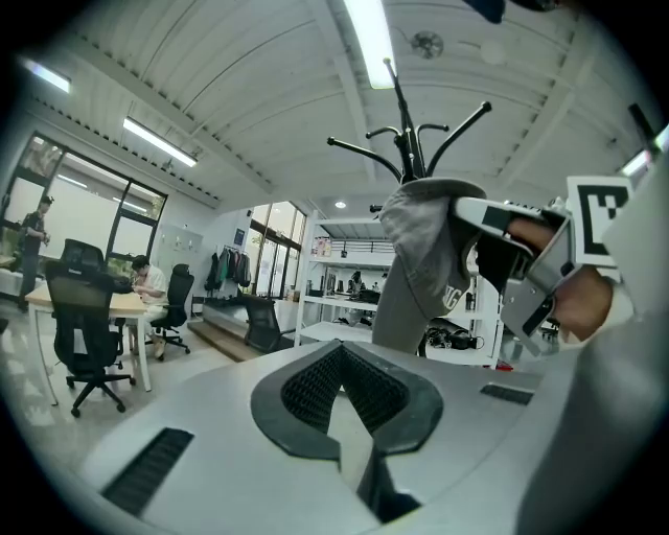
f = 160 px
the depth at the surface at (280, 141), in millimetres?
1609 millimetres
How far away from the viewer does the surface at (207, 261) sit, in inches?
119.4 inches
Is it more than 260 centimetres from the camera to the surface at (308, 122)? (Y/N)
N
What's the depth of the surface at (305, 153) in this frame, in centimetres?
180.4 centimetres
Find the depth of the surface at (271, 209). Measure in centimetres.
432.5 centimetres
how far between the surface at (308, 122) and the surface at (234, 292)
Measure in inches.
159.1 inches
